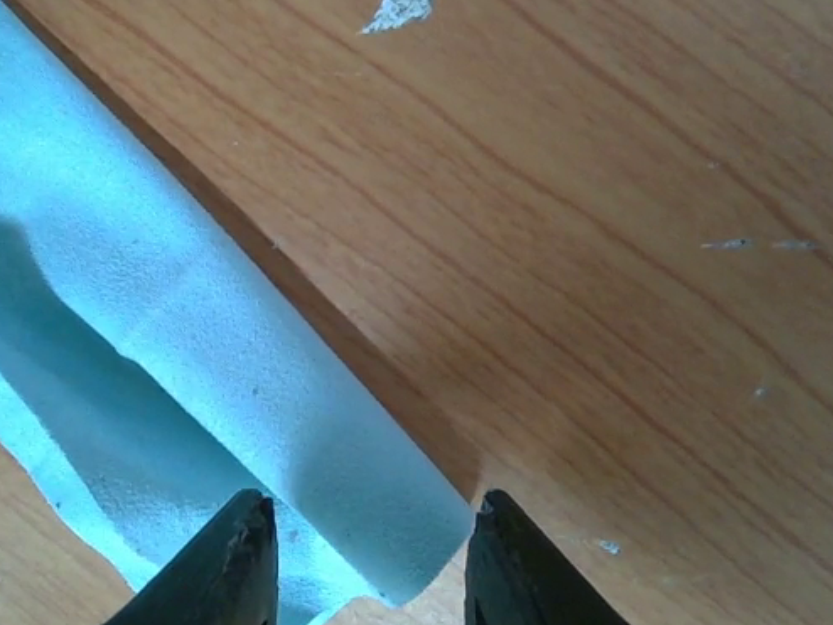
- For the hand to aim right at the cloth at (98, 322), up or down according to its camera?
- Up.
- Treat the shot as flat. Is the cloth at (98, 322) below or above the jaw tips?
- Above.
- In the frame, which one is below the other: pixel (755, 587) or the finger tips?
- Pixel (755, 587).
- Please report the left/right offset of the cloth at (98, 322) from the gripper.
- 48 mm to the left.
